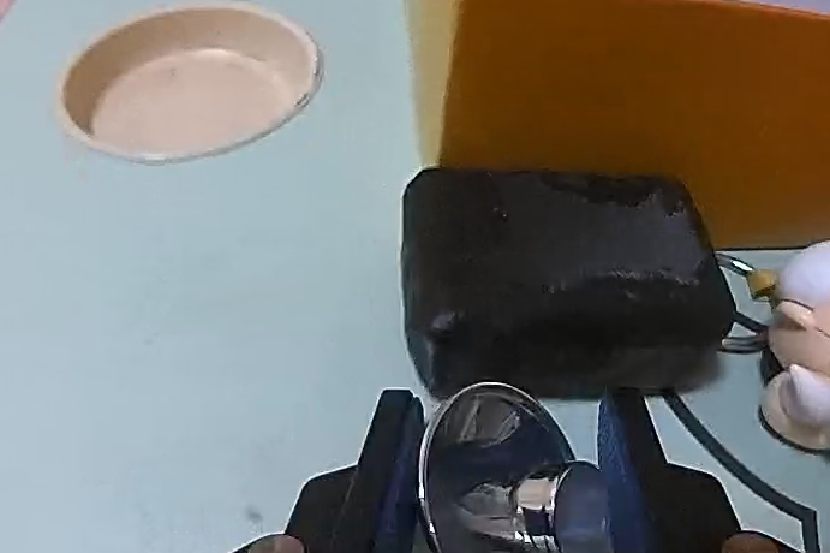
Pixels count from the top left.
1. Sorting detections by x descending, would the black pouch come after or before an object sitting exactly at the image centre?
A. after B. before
B. before
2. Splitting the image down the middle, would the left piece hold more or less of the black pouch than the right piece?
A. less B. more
A. less
